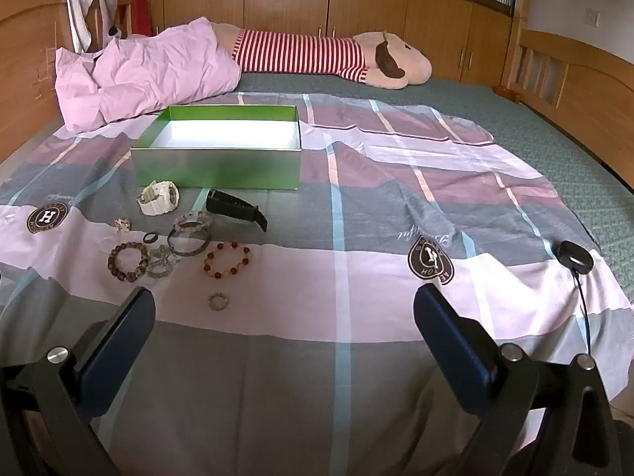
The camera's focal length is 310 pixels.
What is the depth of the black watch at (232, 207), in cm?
44.1
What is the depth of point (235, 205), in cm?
43.0
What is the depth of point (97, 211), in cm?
42.2
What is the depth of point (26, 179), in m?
0.48
